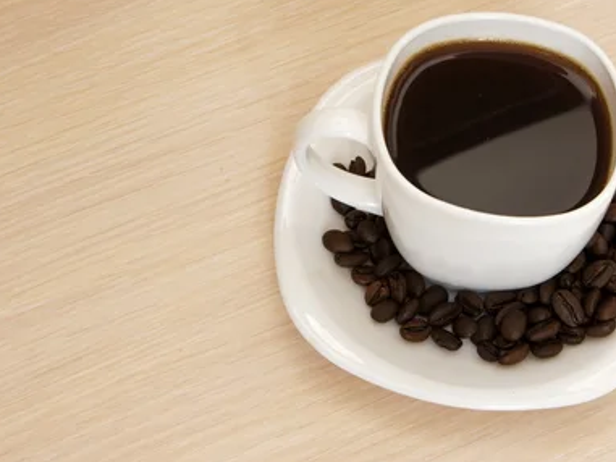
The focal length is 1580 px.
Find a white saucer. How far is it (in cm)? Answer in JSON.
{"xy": [463, 367], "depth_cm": 56.7}
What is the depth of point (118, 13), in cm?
67.4
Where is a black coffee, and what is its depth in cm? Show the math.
Location: (500, 128)
Edge pixels: (387, 104), (611, 152)
Apparent span = sqrt((611 - 387)^2 + (152 - 104)^2) = 229 px
Actual span ≈ 8.2 cm
Depth = focal length * actual span / apparent span = 1580 * 8.2 / 229 = 56.6 cm
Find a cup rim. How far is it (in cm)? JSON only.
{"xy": [469, 212], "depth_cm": 52.7}
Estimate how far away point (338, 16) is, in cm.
67.0
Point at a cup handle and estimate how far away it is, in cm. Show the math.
Location: (327, 170)
Edge pixels: (316, 110), (362, 210)
Apparent span = sqrt((362 - 316)^2 + (210 - 110)^2) = 110 px
Actual span ≈ 4.0 cm
Depth = focal length * actual span / apparent span = 1580 * 4.0 / 110 = 57.5 cm
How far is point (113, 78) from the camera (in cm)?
65.7
